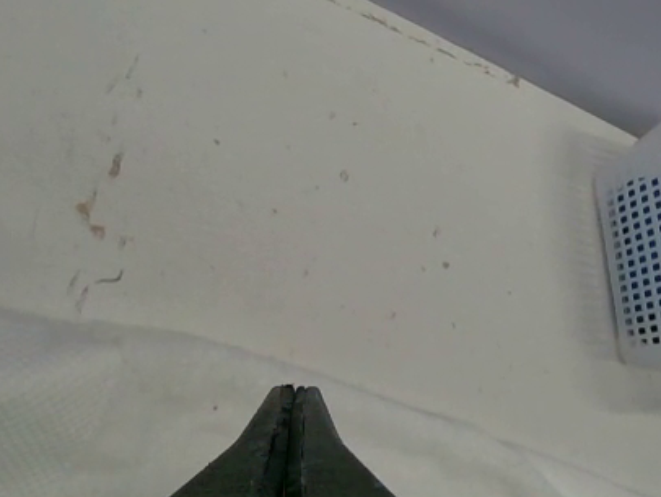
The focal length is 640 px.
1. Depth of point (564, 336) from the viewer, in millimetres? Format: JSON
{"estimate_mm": 551}
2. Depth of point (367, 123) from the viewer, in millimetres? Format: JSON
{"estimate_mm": 486}
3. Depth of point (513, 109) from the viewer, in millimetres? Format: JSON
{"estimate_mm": 591}
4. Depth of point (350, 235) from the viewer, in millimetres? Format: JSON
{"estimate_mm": 450}
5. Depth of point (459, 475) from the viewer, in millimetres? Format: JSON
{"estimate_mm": 447}
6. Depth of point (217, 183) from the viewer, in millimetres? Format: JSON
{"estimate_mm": 403}
